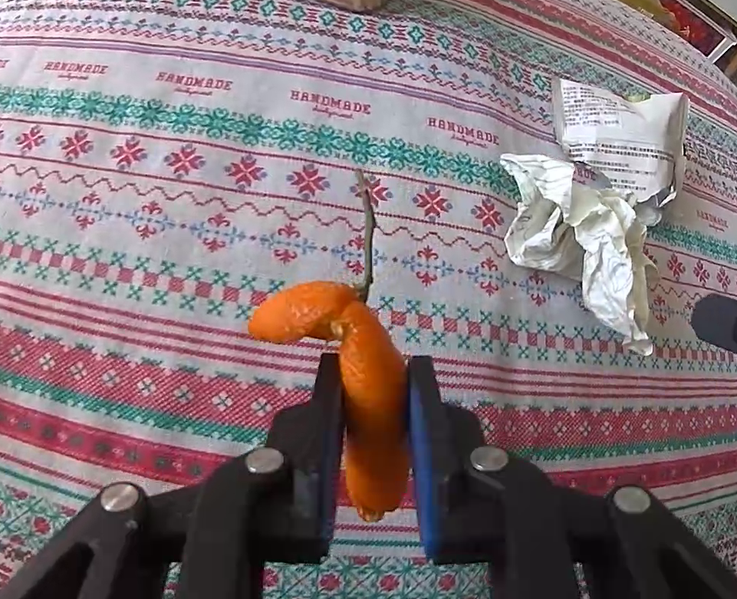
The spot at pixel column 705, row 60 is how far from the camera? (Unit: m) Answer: 0.371 m, roughly.
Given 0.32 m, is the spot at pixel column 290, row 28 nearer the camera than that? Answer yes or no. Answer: Yes.
